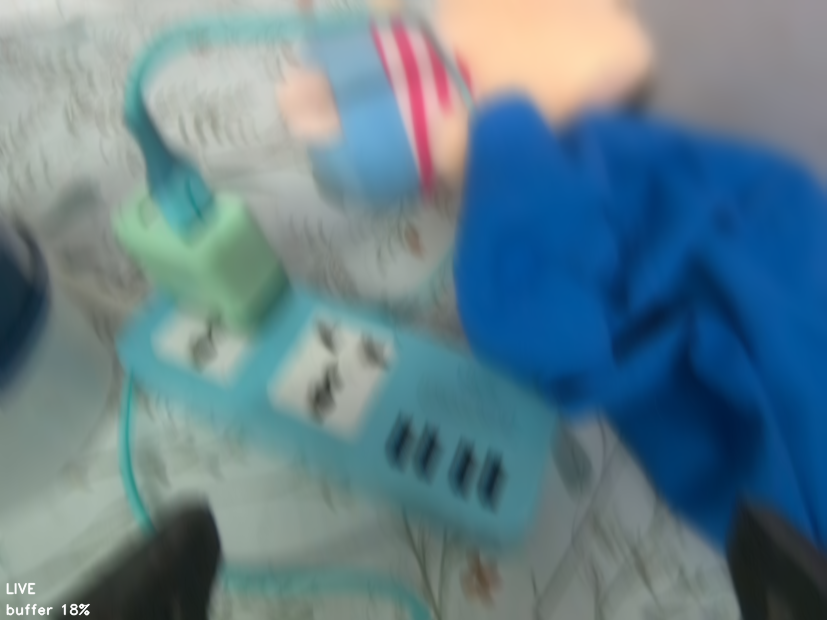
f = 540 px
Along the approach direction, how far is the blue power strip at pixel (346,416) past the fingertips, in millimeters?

~72 mm

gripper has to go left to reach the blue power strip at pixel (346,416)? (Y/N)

Y

